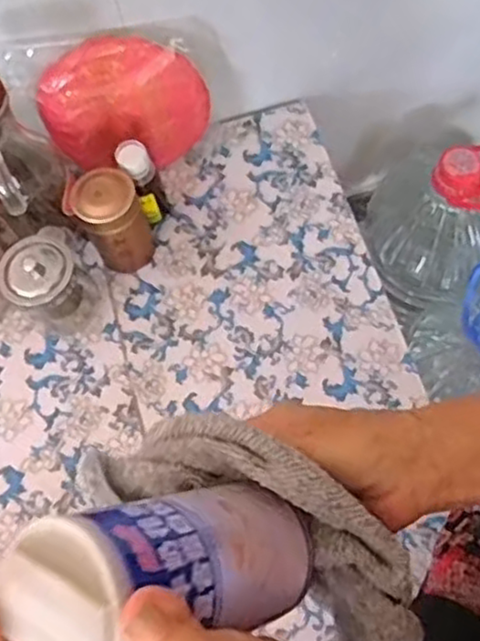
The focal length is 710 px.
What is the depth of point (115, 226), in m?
0.739
